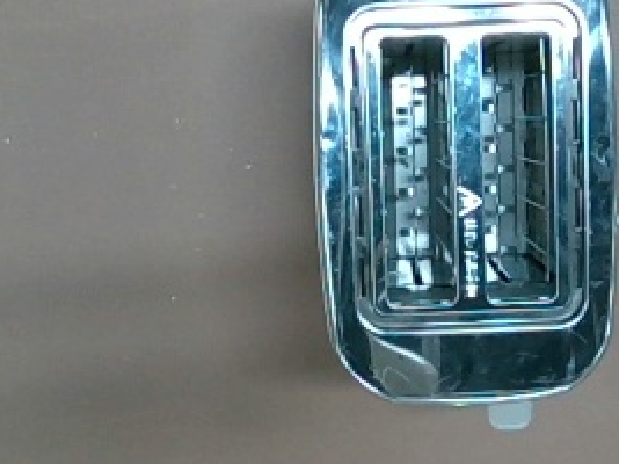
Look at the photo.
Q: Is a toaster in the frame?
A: Yes.
